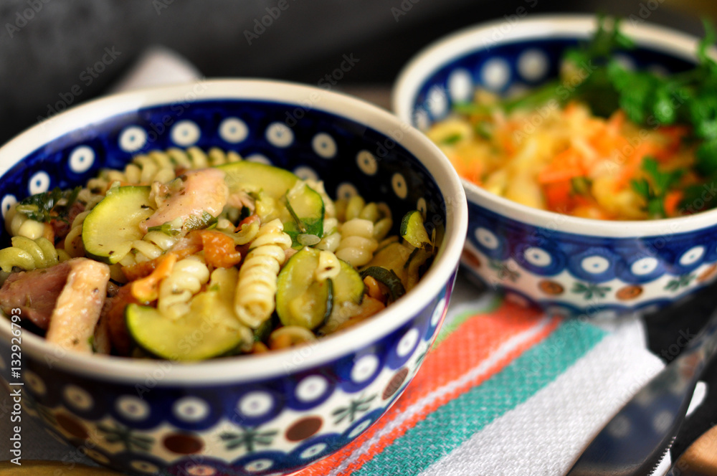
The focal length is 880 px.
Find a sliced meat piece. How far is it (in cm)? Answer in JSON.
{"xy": [79, 305], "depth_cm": 27.4}
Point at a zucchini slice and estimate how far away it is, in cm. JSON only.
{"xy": [186, 330], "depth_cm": 26.8}
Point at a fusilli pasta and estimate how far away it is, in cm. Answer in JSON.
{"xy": [260, 274], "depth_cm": 27.8}
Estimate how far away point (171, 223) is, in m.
0.300
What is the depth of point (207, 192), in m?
0.312
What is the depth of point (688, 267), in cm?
34.4
